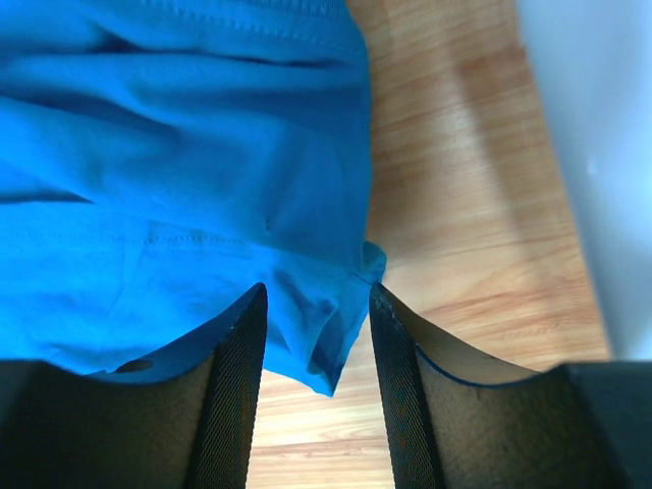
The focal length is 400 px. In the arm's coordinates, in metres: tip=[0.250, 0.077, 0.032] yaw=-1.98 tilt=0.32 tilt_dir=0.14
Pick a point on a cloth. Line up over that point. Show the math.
Cloth: at (186, 155)
Where the gripper would land: (320, 289)
Offset right in the picture: about -0.044 m
Offset up in the picture: about 0.052 m
Picture right, in the arm's axes = (cos(yaw), sin(yaw)) = (cos(-1.98), sin(-1.98)) = (-0.398, -0.917)
Picture up, in the arm's axes = (-sin(yaw), cos(yaw)) = (0.917, -0.398)
Move = offset right * picture right + offset up * picture up = -0.044 * (-0.398, -0.917) + 0.052 * (0.917, -0.398) = (0.065, 0.020) m
New position = tip + move = (0.250, 0.077) + (0.065, 0.020) = (0.315, 0.097) m
Distance to move = sqrt(0.065^2 + 0.020^2) = 0.068 m
Lined up before the move (within 0.02 m)? 0.068 >= 0.02, so no
